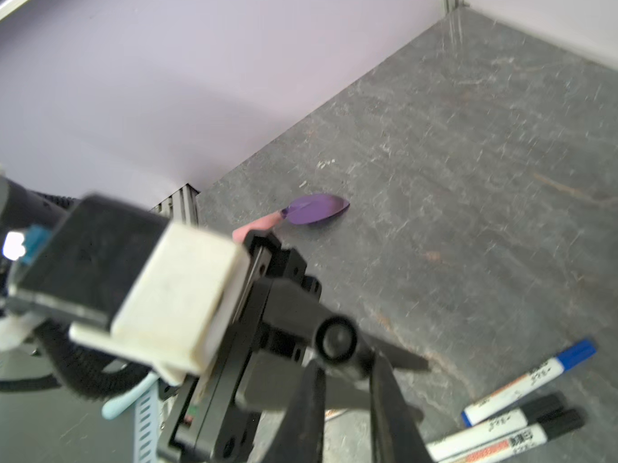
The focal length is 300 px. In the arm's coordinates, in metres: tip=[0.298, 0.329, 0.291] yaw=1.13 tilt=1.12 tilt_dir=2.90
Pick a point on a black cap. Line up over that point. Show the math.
Black cap: at (566, 421)
Where the gripper would land: (446, 412)
Gap right in the picture ≈ 0.101 m
Gap up in the picture ≈ -0.010 m
Picture right, in the arm's axes = (cos(yaw), sin(yaw)) = (cos(1.13), sin(1.13)) = (0.427, 0.904)
Picture up, in the arm's axes = (-sin(yaw), cos(yaw)) = (-0.904, 0.427)
Move = gap right × picture right + gap up × picture up = 0.101 × (0.427, 0.904) + (-0.010) × (-0.904, 0.427) = (0.052, 0.087) m
Goal = tip + move = (0.298, 0.329) + (0.052, 0.087) = (0.350, 0.416) m
Length of the move = √(0.052² + 0.087²) = 0.101 m
Lined up to begin with (within 0.02 m)? 0.101 ≥ 0.02, so no
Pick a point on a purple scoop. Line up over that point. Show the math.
Purple scoop: at (311, 208)
Where the gripper would land: (446, 412)
Gap right in the picture ≈ -0.158 m
Gap up in the picture ≈ 0.264 m
Picture right, in the arm's axes = (cos(yaw), sin(yaw)) = (cos(1.13), sin(1.13)) = (0.427, 0.904)
Picture up, in the arm's axes = (-sin(yaw), cos(yaw)) = (-0.904, 0.427)
Move = gap right × picture right + gap up × picture up = -0.158 × (0.427, 0.904) + 0.264 × (-0.904, 0.427) = (-0.306, -0.030) m
Goal = tip + move = (0.298, 0.329) + (-0.306, -0.030) = (-0.008, 0.299) m
Length of the move = √((-0.306)² + (-0.030)²) = 0.307 m
Lined up to begin with (within 0.02 m)? 0.307 ≥ 0.02, so no
